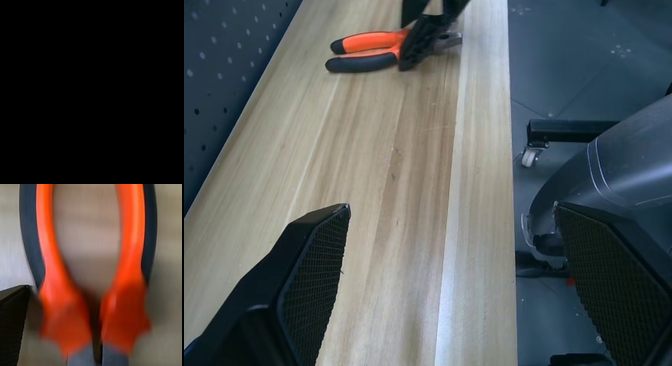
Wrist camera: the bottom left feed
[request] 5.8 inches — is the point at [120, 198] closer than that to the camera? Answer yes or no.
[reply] yes
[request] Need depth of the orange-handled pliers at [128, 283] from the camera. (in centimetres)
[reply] 9.3 centimetres
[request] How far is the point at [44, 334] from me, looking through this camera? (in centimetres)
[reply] 9.0 centimetres
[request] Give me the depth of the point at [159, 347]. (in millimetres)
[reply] 109 millimetres
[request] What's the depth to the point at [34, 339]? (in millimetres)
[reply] 102 millimetres
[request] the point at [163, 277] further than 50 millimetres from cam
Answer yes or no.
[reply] yes
